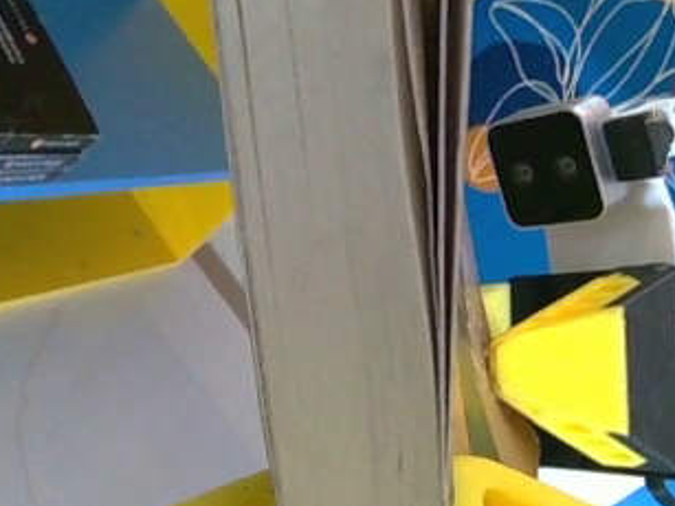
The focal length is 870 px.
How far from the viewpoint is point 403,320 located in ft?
0.218

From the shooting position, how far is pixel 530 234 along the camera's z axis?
0.770 metres

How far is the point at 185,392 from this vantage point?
0.678 meters

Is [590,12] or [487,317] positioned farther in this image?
[590,12]

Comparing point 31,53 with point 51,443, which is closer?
point 31,53

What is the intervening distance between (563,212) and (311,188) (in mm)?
258

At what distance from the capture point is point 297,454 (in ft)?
0.230

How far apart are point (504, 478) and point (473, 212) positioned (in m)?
0.709

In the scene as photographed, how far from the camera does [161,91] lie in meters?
0.633

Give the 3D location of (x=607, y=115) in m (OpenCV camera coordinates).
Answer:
(0.097, -0.049, 0.304)

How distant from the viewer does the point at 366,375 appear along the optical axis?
6.8 cm

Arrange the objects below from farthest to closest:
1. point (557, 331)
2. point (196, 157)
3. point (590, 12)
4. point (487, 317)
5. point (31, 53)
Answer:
1. point (590, 12)
2. point (196, 157)
3. point (31, 53)
4. point (487, 317)
5. point (557, 331)

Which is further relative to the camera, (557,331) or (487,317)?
(487,317)

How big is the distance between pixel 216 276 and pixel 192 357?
6.02 inches

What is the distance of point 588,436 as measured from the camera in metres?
0.238

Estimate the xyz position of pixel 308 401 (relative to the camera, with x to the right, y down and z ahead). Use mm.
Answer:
(-2, 12, 69)

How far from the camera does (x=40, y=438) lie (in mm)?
544

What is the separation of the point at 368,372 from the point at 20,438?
51.3 cm

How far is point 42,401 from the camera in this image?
56.4cm

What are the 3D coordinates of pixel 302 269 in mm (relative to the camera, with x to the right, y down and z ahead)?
(-3, 1, 68)

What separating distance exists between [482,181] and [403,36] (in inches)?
28.49

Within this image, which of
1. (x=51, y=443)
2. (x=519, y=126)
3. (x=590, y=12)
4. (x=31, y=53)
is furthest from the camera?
(x=590, y=12)

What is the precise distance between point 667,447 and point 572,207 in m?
0.093
